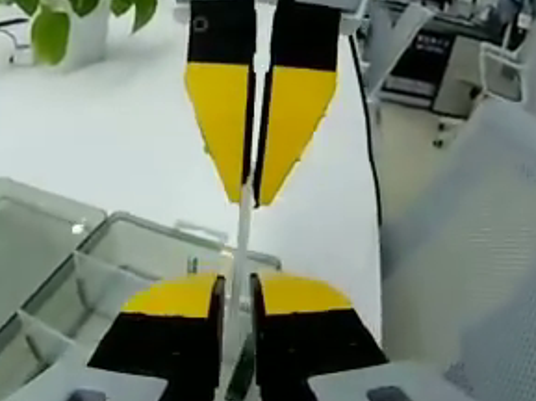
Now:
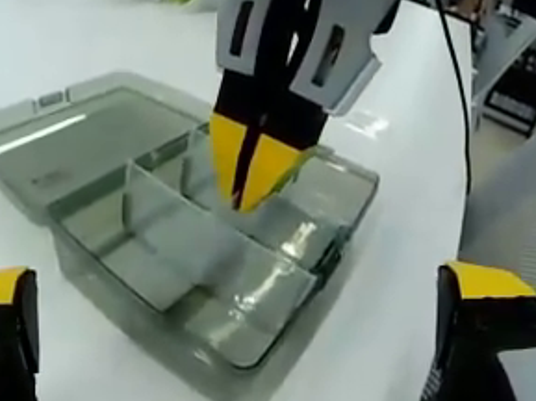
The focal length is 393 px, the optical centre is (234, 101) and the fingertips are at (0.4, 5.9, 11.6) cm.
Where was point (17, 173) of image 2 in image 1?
out of view
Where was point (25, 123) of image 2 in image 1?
out of view
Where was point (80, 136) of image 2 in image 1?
out of view
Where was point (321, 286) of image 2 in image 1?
out of view
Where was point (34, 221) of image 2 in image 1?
out of view
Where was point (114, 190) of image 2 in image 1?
[16, 335]
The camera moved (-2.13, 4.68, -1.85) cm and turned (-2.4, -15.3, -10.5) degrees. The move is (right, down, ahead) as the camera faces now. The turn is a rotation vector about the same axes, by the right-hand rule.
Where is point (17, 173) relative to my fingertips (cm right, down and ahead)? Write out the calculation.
Match in image 1: out of view, so can't triangulate
Depth: about 20.1 cm
Right of the camera: about -12.6 cm
Down from the camera: about 4.2 cm
Offset = (right, down, depth) - fingertips = (-12.6, 4.2, 20.1) - (0.4, 5.9, 11.6) = (-13.0, -1.7, 8.5) cm
Between the fingers? no
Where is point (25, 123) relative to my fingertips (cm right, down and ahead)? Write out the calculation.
Match in image 1: out of view, so can't triangulate
Depth: about 24.7 cm
Right of the camera: about -14.7 cm
Down from the camera: about 1.6 cm
Offset = (right, down, depth) - fingertips = (-14.7, 1.6, 24.7) - (0.4, 5.9, 11.6) = (-15.1, -4.3, 13.1) cm
Between the fingers? no
